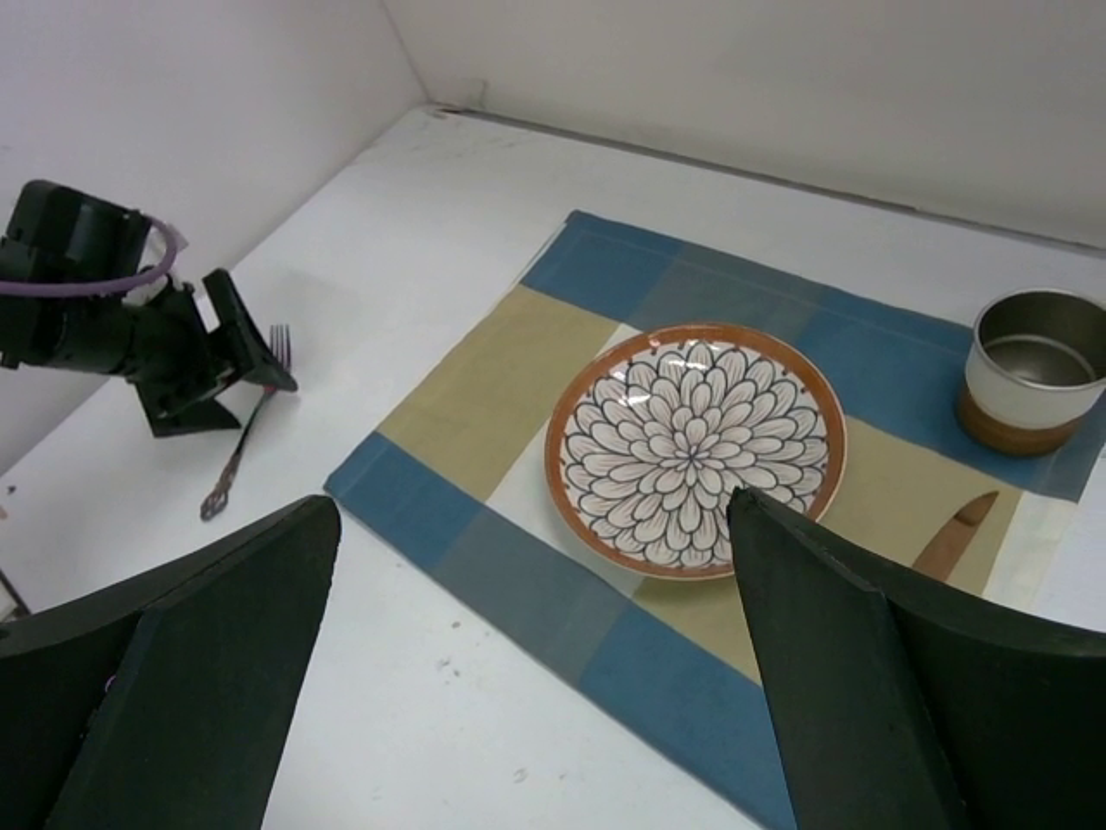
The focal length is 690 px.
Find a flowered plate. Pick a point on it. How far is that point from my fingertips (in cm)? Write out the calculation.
Where the fingertips would meet: at (532, 508), depth ~ 14.9 cm
Flowered plate: at (688, 414), depth ~ 51.2 cm
Forward = object depth - fingertip depth = 51.2 - 14.9 = 36.3 cm
Right of the fingertips ~ 10.4 cm
Down from the fingertips ~ -2.4 cm
Total distance = sqrt(forward**2 + right**2 + down**2) = sqrt(36.3**2 + 10.4**2 + (-2.4)**2) = 37.8 cm
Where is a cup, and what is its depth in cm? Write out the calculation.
Pixel: (1046, 396)
Edge pixels: (1018, 456), (1054, 290)
Size in pixels = sqrt((1054 - 1018)**2 + (456 - 290)**2) = 170 px
Physical size ~ 10.4 cm
Depth = focal length * physical size / size in pixels = 690 * 10.4 / 170 = 42.2 cm
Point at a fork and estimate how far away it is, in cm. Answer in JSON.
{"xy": [216, 500], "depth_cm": 59.5}
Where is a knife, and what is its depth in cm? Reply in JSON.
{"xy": [939, 557], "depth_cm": 41.2}
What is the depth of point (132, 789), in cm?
7.8
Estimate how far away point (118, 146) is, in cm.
68.0
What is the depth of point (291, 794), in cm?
43.7
